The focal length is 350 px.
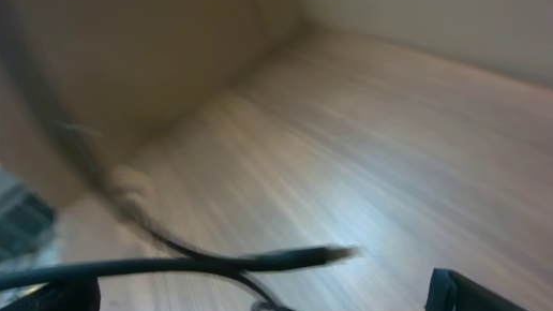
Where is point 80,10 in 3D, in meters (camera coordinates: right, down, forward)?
(-0.379, -0.281, 0.659)

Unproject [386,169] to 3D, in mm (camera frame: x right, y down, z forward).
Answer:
(156, 21, 499)

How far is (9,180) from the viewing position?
6.808 feet

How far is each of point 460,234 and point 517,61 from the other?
27.6cm

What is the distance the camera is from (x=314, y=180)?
1.781 ft

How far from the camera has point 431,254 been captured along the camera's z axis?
396 mm

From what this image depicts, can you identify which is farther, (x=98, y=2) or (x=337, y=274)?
(x=98, y=2)

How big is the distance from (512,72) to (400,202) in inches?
10.47

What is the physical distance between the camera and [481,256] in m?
0.37

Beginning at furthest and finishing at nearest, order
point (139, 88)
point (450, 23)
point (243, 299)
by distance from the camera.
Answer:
point (139, 88) > point (450, 23) > point (243, 299)

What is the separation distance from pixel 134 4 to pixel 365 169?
567 millimetres

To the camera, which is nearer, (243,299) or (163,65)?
(243,299)

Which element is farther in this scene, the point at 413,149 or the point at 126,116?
the point at 126,116

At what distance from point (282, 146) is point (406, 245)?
0.29m

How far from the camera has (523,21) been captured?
17.74 inches

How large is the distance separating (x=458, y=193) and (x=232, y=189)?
0.35 meters

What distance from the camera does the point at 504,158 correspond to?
434 mm

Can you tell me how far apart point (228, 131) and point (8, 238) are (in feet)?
7.68

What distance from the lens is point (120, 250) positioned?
0.63 m

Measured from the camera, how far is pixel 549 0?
408 mm

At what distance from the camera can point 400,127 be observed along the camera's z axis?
0.54 metres

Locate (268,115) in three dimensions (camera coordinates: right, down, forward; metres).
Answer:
(-0.017, -0.082, 0.712)

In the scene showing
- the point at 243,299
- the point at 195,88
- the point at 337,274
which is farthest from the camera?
the point at 195,88
